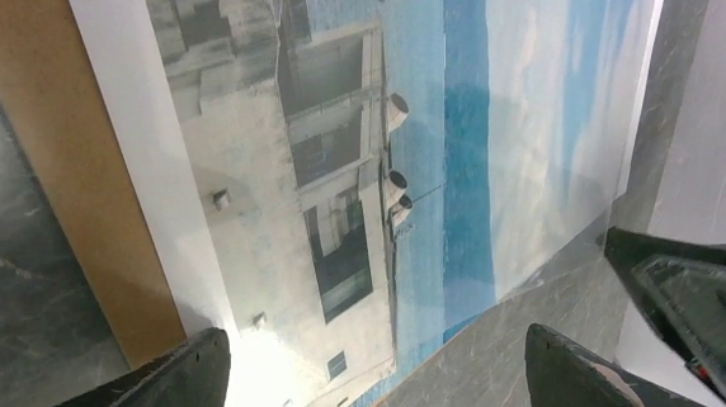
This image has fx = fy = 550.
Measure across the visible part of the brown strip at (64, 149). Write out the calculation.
Real size ≈ 1.7 cm
Endpoints: (32, 166), (110, 127)
Size in the image = √((110 − 32)² + (166 − 127)²) = 87 px
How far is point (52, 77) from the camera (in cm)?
10.4
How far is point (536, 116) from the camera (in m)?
0.239
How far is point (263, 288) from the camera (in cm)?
16.2
